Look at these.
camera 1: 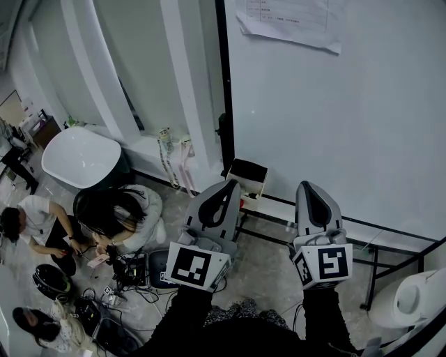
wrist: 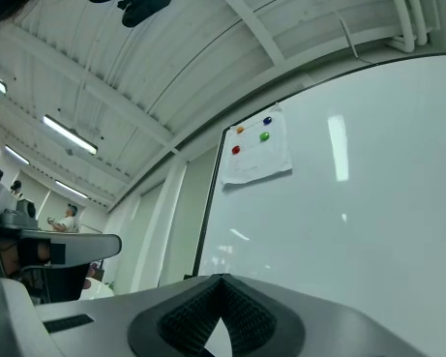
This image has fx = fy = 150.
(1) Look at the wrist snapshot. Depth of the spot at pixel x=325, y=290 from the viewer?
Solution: 5.4 inches
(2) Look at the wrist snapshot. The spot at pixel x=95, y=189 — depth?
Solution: 145.9 inches
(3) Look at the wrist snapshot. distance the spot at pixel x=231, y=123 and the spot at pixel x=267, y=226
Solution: 57.8 inches
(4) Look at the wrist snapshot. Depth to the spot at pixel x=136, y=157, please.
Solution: 99.3 inches
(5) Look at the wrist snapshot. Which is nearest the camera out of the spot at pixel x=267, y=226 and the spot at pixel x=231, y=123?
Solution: the spot at pixel x=267, y=226
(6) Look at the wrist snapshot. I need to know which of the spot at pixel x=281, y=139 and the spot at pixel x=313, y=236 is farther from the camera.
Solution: the spot at pixel x=281, y=139
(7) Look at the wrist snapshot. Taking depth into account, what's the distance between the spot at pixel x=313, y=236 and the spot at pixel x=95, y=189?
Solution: 212.2 inches
